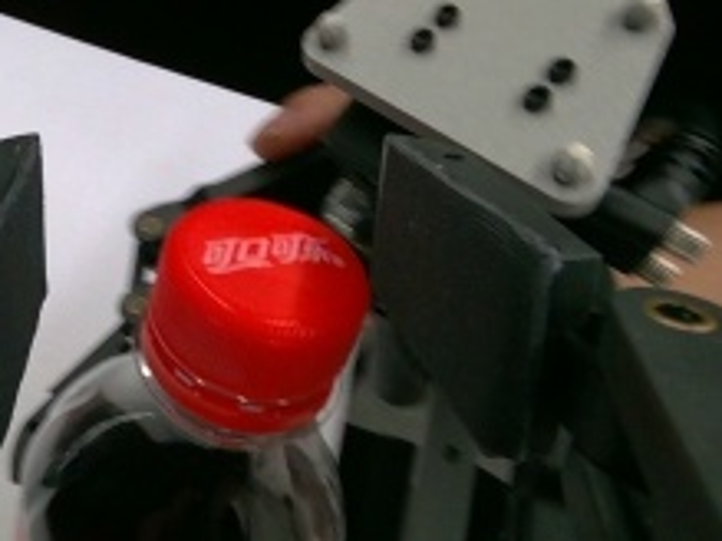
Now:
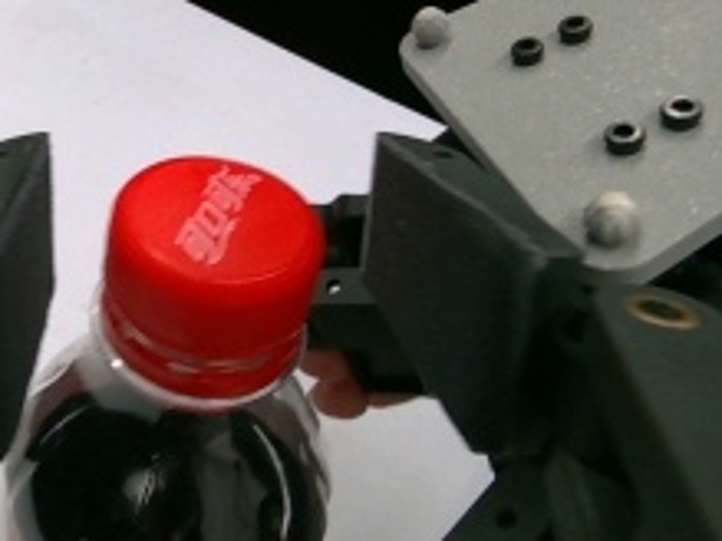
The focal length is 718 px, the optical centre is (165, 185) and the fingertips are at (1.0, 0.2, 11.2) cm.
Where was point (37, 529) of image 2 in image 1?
out of view
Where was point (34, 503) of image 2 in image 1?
[49, 525]
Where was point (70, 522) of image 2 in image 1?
out of view
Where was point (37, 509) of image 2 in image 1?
[53, 532]
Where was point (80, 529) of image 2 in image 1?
out of view
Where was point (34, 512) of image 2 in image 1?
[49, 535]
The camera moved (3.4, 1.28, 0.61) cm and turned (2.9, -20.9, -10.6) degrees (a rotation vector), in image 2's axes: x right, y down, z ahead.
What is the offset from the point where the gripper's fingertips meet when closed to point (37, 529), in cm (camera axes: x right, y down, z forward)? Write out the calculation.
In image 1: out of view, so can't triangulate
Depth by eye: about 11.5 cm
Right of the camera = (x - centre x) * depth / focal length = (37 - 165) * 11.5 / 718 = -2.1 cm
Down from the camera = (y - centre y) * depth / focal length = (529 - 185) * 11.5 / 718 = 5.5 cm
Offset = (right, down, depth) - fingertips = (-2.1, 5.5, 11.5) - (1.0, 0.2, 11.2) = (-3.1, 5.3, 0.3) cm
Between the fingers? no
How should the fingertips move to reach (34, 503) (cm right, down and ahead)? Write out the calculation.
In image 1: (49, 525)
Lens distortion: small
With the camera's turn undone = (49, 525) rotated by (-2.9, 20.9, 10.6) degrees = (247, 564)
Shift in x = 247 - 34 = 213 px
Pixels from centre = 247 - 165 = 82 px
Depth = (focal length * move right - pixels from centre * move ahead) / shift = (718 * 3.4 - 82 * 0.61) / 213 = (2441.2 - 50.02) / 213 = 2391.18 / 213 = 11.2 cm
Right of the camera = (x - centre x) * depth / focal length = (34 - 165) * 11.2 / 718 = -2.0 cm
Down from the camera = (y - centre y) * depth / focal length = (503 - 185) * 11.2 / 718 = 5.0 cm
Offset = (right, down, depth) - fingertips = (-2.0, 5.0, 11.2) - (1.0, 0.2, 11.2) = (-3.0, 4.8, 0.0) cm
Between the fingers? no
